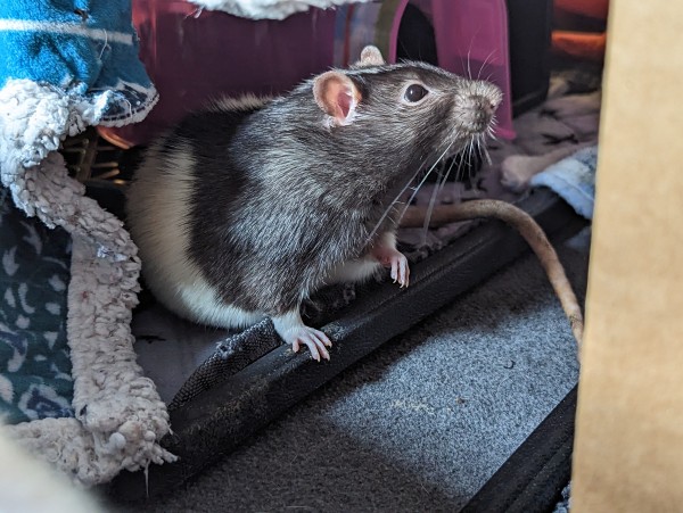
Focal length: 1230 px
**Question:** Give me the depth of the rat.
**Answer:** roughly 55.3 centimeters

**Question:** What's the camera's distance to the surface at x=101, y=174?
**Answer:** roughly 61.8 centimeters

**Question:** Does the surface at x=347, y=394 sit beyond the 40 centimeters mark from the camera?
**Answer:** yes

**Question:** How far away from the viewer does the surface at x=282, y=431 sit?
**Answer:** roughly 56.1 centimeters

